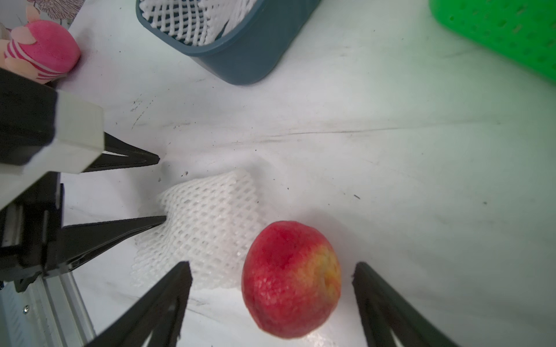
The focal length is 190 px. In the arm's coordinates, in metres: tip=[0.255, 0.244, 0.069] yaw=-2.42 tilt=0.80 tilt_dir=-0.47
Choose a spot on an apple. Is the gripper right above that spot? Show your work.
Apple: pixel (290, 279)
Spot straight below the gripper: (274, 276)
Error right in the picture: about 0.007 m
Error up in the picture: about -0.001 m
Picture right, in the arm's axes = (cos(yaw), sin(yaw)) = (cos(-2.42), sin(-2.42)) = (-0.751, -0.661)
Picture up, in the arm's axes = (-sin(yaw), cos(yaw)) = (0.661, -0.751)
Move = error right * picture right + error up * picture up = 0.007 * (-0.751, -0.661) + (-0.001) * (0.661, -0.751) = (-0.006, -0.004) m
New position = tip + move = (0.255, 0.244) + (-0.006, -0.004) = (0.249, 0.240) m
Distance to move = sqrt((-0.006)^2 + (-0.004)^2) = 0.007 m
Lined up (within 0.02 m)? 0.007 < 0.02, so yes
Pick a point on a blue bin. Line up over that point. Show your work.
Blue bin: pixel (247, 57)
Spot straight below the gripper: (274, 276)
Error right in the picture: about -0.031 m
Error up in the picture: about 0.148 m
Picture right, in the arm's axes = (cos(yaw), sin(yaw)) = (cos(-2.42), sin(-2.42)) = (-0.751, -0.661)
Picture up, in the arm's axes = (-sin(yaw), cos(yaw)) = (0.661, -0.751)
Move = error right * picture right + error up * picture up = -0.031 * (-0.751, -0.661) + 0.148 * (0.661, -0.751) = (0.121, -0.091) m
New position = tip + move = (0.255, 0.244) + (0.121, -0.091) = (0.376, 0.153) m
Distance to move = sqrt(0.121^2 + (-0.091)^2) = 0.151 m
Lined up before moving (within 0.02 m)? 0.151 >= 0.02, so no
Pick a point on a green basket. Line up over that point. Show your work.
Green basket: pixel (496, 33)
Spot straight below the gripper: (274, 276)
Error right in the picture: about 0.130 m
Error up in the picture: about 0.128 m
Picture right, in the arm's axes = (cos(yaw), sin(yaw)) = (cos(-2.42), sin(-2.42)) = (-0.751, -0.661)
Picture up, in the arm's axes = (-sin(yaw), cos(yaw)) = (0.661, -0.751)
Move = error right * picture right + error up * picture up = 0.130 * (-0.751, -0.661) + 0.128 * (0.661, -0.751) = (-0.013, -0.182) m
New position = tip + move = (0.255, 0.244) + (-0.013, -0.182) = (0.242, 0.062) m
Distance to move = sqrt((-0.013)^2 + (-0.182)^2) = 0.182 m
Lined up before moving (within 0.02 m)? 0.182 >= 0.02, so no
